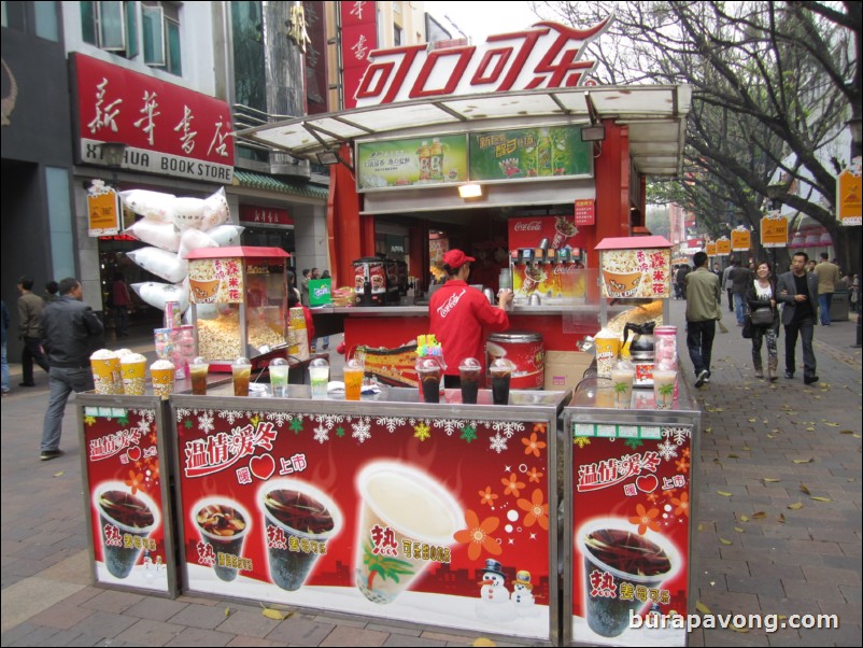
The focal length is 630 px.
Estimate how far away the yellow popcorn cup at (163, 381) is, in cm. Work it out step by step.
Opposite edges: (163, 359), (163, 399)
Actual size ~ 22.2 cm
Apparent size = 399 - 359 = 40 px
Depth = focal length * actual size / apparent size = 630 * 22.2 / 40 = 349.6 cm
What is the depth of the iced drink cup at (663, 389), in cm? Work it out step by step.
Opposite edges: (665, 369), (664, 409)
Actual size ~ 17.5 cm
Apparent size = sqrt((665 - 664)**2 + (409 - 369)**2) = 40 px
Depth = focal length * actual size / apparent size = 630 * 17.5 / 40 = 275.6 cm
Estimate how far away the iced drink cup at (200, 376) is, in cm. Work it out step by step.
Opposite edges: (198, 356), (198, 395)
Actual size ~ 22.1 cm
Apparent size = 395 - 356 = 39 px
Depth = focal length * actual size / apparent size = 630 * 22.1 / 39 = 357.0 cm
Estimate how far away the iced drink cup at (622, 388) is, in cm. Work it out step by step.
Opposite edges: (623, 367), (619, 407)
Actual size ~ 18.9 cm
Apparent size = sqrt((623 - 619)**2 + (407 - 367)**2) = 40 px
Depth = focal length * actual size / apparent size = 630 * 18.9 / 40 = 297.7 cm
